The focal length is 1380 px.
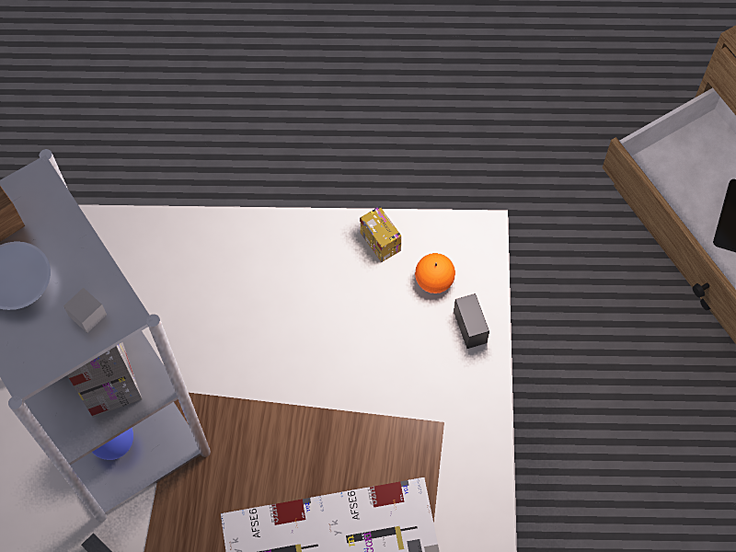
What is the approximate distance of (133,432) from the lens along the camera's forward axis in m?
2.018

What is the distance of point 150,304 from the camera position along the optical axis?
211.0 centimetres

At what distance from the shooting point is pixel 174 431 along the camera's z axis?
201.8 cm

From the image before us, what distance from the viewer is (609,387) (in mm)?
3038

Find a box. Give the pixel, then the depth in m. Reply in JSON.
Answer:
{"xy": [380, 234], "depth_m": 2.094}

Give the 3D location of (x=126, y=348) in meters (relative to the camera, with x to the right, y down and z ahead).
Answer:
(-0.314, 0.094, 1.800)

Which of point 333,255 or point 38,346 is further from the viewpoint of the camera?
point 333,255

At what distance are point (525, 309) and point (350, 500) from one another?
47.91 inches

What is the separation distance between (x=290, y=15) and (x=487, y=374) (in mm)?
1629

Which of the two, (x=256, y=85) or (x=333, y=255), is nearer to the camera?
(x=333, y=255)

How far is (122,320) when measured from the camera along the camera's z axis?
154.2 cm

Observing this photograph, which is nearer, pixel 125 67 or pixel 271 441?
pixel 271 441

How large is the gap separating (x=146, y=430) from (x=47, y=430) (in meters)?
0.278

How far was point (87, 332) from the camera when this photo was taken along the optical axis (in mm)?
1536

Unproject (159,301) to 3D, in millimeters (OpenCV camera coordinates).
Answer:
(-318, 39, 2112)

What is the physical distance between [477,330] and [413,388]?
129 millimetres

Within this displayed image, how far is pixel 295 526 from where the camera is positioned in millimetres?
1969

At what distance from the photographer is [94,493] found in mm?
1981
